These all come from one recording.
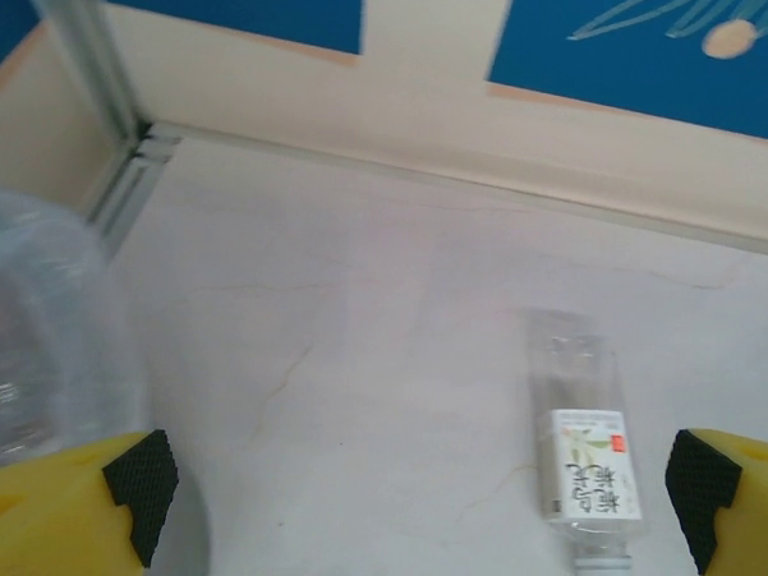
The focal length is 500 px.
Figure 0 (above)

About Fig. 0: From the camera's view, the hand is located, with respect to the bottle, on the left.
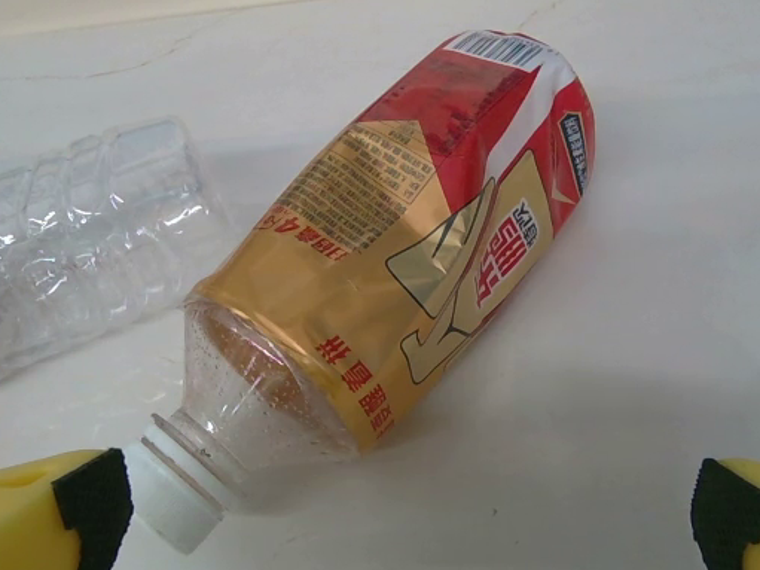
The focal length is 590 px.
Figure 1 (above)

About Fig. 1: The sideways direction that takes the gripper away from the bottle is right.
